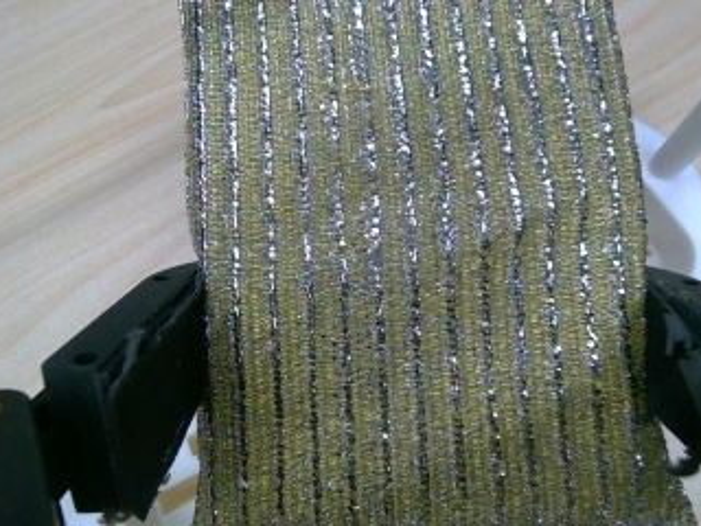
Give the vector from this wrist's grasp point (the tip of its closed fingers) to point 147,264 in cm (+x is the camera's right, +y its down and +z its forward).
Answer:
(-7.9, -0.7, 3.9)

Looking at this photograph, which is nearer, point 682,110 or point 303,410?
point 303,410

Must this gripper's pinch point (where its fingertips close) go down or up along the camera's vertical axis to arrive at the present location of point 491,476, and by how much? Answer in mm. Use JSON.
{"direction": "down", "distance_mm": 28}

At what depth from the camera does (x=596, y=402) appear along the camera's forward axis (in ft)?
0.252

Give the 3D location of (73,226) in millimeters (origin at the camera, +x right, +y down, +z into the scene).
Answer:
(-90, -12, 160)

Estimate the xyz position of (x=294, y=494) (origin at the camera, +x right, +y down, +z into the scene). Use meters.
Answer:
(-0.009, 0.038, 0.078)

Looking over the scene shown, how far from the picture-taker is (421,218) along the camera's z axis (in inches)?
3.19

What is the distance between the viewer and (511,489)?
77 millimetres

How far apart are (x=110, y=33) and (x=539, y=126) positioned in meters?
0.172

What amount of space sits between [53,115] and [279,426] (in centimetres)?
15.6

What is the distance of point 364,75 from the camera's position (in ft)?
0.278

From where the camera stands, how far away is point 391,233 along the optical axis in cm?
8.1

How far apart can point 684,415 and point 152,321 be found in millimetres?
82

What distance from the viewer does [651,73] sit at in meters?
0.150

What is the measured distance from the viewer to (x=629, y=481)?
0.076m

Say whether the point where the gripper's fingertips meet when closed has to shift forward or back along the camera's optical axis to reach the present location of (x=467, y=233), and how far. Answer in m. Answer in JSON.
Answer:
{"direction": "back", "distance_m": 0.033}

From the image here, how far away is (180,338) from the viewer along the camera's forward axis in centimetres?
7.6

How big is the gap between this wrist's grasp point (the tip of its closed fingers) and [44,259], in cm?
12.2

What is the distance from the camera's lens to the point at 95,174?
16.5cm

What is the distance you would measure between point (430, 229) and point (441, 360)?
0.073 feet

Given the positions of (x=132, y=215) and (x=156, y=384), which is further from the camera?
(x=132, y=215)

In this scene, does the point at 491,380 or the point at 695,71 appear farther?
the point at 695,71

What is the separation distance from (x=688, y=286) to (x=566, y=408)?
3.0 cm

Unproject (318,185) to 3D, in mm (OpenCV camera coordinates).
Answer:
(-5, -13, 82)

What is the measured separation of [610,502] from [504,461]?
0.74 inches
